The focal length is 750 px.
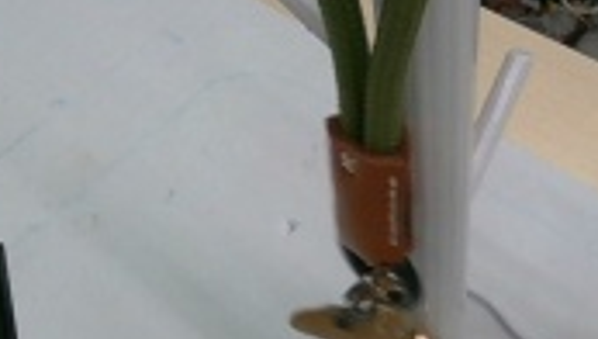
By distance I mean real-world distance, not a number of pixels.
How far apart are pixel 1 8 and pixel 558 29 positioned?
1.066 meters

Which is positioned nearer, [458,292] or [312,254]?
[458,292]

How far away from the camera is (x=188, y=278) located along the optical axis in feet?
1.005

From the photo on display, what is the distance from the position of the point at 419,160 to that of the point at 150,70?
25.6cm

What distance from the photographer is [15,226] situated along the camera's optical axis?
338mm

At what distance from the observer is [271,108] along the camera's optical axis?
1.185 ft

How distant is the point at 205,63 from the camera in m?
0.389

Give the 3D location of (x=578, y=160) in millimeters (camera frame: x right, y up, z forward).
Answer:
(124, 3, 336)

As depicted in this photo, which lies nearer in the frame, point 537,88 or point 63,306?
point 63,306

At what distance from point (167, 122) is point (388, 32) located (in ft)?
0.808

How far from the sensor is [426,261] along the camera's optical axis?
18.8cm

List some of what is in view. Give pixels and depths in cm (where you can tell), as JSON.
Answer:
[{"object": "orange leather band", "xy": [368, 195]}, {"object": "small bronze charm", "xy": [375, 337], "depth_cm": 21.2}, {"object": "white branched stand", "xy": [444, 174], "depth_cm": 16.7}]

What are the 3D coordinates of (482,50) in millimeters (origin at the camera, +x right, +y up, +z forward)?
(93, 60, 391)

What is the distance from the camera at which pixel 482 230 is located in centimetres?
30.2

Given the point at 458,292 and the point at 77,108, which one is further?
the point at 77,108

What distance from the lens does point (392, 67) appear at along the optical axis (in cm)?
13.8

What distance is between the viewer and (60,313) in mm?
305

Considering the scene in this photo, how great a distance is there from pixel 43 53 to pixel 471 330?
0.279 m
